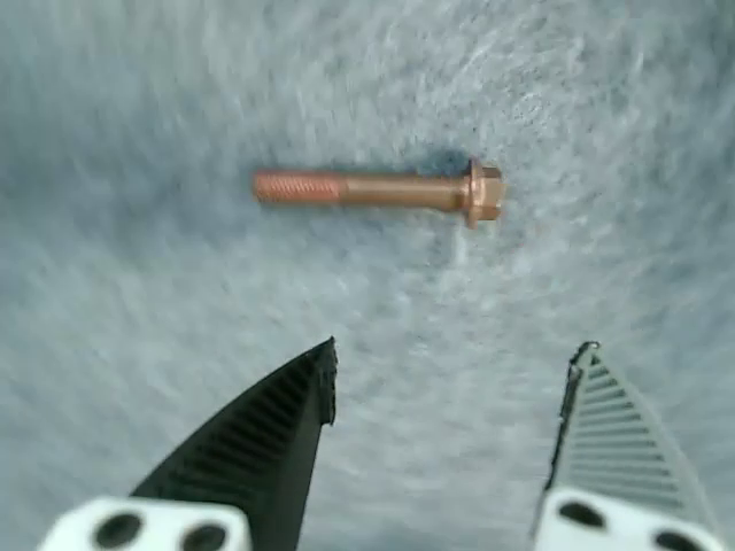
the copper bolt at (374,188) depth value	15.2 centimeters
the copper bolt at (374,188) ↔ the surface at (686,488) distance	10.4 centimeters
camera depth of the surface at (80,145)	15.8 centimeters
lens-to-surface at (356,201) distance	15.4 centimeters
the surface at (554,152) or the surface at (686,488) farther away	the surface at (554,152)
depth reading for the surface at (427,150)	15.5 centimeters
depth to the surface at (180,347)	18.3 centimeters
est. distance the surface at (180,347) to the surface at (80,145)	7.3 centimeters
